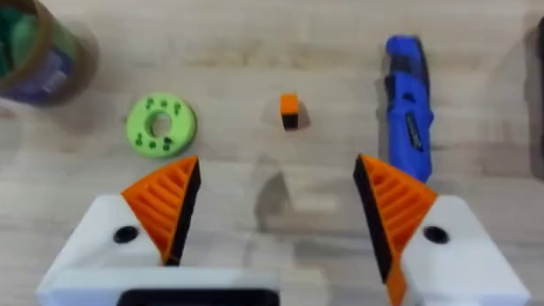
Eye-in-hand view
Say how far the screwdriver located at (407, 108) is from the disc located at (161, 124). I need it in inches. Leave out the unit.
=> 12.6
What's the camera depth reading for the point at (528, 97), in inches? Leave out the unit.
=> 16.5
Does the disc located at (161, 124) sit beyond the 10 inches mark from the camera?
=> Yes.
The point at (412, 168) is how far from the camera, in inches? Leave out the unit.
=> 14.7
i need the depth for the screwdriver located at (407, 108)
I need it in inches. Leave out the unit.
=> 15.3
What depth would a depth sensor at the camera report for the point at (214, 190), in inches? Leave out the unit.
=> 16.9
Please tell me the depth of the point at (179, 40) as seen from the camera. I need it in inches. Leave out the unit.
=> 18.5
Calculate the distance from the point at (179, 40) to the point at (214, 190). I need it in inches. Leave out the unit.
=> 8.9
